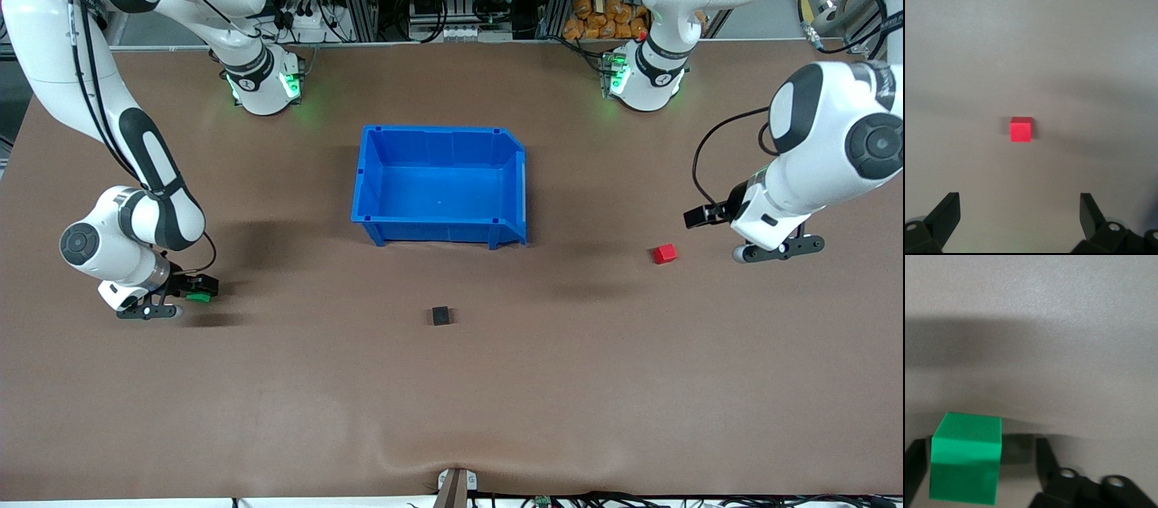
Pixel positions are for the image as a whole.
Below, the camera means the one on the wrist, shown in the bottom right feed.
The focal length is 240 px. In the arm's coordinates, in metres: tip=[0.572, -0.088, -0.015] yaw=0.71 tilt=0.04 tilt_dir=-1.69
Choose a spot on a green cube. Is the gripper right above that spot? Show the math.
Green cube: pixel (965, 463)
Where the gripper would land: (981, 447)
Gap right in the picture ≈ -0.004 m
Gap up in the picture ≈ 0.012 m (measured parallel to the ground, though from here the point appears below the landing spot)
Picture right, in the arm's axes = (cos(yaw), sin(yaw)) = (cos(0.71), sin(0.71)) = (0.758, 0.652)
Picture up, in the arm's axes = (-sin(yaw), cos(yaw)) = (-0.652, 0.758)
Move = gap right * picture right + gap up * picture up = -0.004 * (0.758, 0.652) + 0.012 * (-0.652, 0.758) = (-0.011, 0.006) m
Goal = tip + move = (0.572, -0.088) + (-0.011, 0.006) = (0.561, -0.082) m
Distance to move = sqrt((-0.011)^2 + 0.006^2) = 0.013 m
Lined up (within 0.02 m)? 0.013 < 0.02, so yes
